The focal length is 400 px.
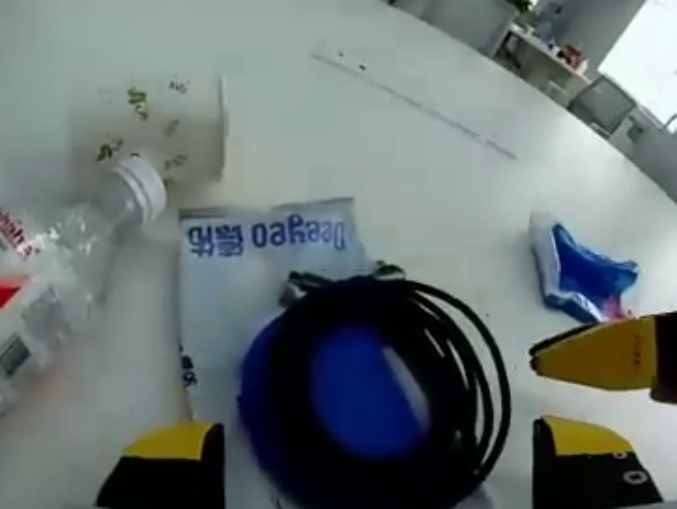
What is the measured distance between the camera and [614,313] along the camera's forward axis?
311 millimetres

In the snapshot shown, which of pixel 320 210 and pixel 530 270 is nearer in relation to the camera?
pixel 320 210

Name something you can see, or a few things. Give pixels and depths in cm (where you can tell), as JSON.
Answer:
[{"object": "thin pale strip", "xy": [414, 98], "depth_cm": 45.1}, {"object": "black cable coil", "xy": [367, 397]}, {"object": "paper cup", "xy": [152, 126], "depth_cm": 16.7}, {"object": "blue tissue pack", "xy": [582, 272], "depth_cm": 30.0}]

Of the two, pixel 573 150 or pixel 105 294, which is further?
pixel 573 150

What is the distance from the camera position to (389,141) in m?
0.35

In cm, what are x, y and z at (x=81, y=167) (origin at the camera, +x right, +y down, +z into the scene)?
(-12.9, -4.2, 16.3)

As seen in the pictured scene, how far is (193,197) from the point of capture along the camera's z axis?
220 mm

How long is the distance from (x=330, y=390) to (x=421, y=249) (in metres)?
0.14

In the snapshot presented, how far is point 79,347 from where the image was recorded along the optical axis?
141 millimetres

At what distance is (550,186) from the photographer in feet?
1.49

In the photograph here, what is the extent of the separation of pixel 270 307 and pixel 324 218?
0.06 metres

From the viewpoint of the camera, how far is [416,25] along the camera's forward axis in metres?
0.80

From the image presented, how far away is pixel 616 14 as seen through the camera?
307.4 cm

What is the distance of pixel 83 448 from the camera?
0.12 metres

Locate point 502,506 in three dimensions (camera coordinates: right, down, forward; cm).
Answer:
(8.0, 12.9, 15.9)

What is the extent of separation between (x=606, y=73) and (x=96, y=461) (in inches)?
181.59

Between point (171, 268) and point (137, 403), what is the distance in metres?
0.07

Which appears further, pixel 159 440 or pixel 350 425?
pixel 350 425
